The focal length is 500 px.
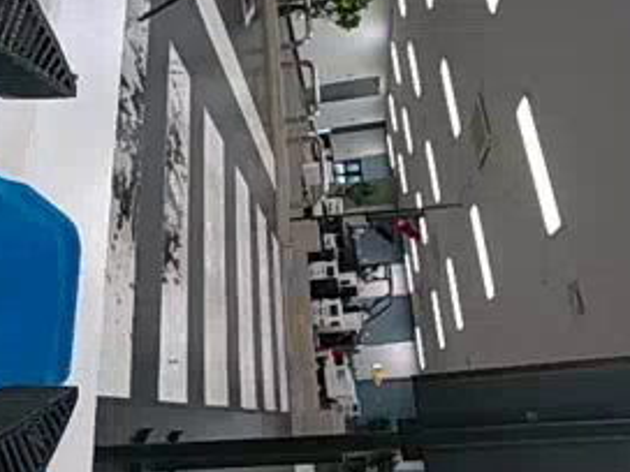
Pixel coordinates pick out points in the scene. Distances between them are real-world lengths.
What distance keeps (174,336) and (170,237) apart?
1.801 ft

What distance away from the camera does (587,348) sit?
371.7 cm

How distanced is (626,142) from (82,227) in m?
3.373

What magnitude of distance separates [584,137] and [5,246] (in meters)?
3.854

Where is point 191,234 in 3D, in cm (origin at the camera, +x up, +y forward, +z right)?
(0.7, 306.8, -77.5)

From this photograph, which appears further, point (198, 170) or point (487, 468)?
point (198, 170)

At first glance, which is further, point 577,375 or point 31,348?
point 577,375

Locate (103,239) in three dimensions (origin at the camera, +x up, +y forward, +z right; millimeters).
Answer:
(-4, 558, -245)

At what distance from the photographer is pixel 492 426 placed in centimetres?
141.0

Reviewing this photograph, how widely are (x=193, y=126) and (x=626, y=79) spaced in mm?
2638

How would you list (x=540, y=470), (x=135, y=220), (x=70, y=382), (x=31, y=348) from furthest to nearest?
(x=135, y=220)
(x=540, y=470)
(x=70, y=382)
(x=31, y=348)

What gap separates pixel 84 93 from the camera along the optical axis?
1.813 ft

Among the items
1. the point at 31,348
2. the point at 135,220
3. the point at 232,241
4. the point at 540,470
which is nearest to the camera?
the point at 31,348

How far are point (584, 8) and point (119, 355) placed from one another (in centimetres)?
348.8

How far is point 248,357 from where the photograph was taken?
4.139 metres

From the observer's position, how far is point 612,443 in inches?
54.27

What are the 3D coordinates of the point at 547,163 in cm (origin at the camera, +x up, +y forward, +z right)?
(56.3, 408.0, 177.5)

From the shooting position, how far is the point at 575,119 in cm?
364.5

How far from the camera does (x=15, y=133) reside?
0.420m

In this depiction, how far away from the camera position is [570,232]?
3.830 metres

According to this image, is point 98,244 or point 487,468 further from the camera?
point 487,468

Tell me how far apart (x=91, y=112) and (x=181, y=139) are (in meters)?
2.652

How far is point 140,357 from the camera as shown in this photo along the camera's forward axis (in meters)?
2.203
